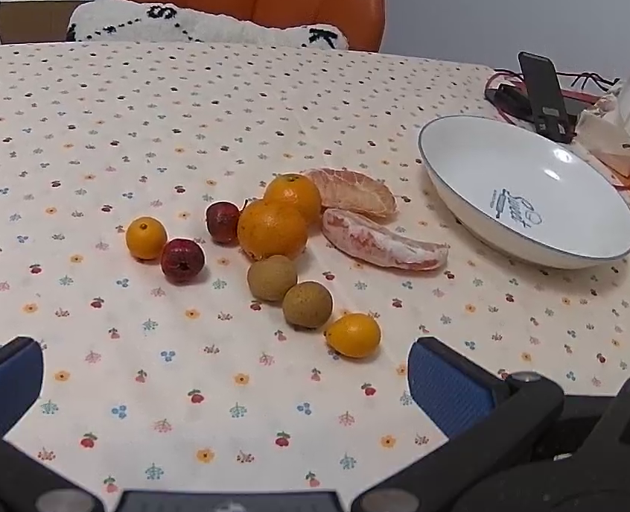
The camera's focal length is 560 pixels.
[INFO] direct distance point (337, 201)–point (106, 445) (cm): 23.3
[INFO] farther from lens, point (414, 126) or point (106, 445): point (414, 126)
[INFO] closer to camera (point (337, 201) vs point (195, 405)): point (195, 405)
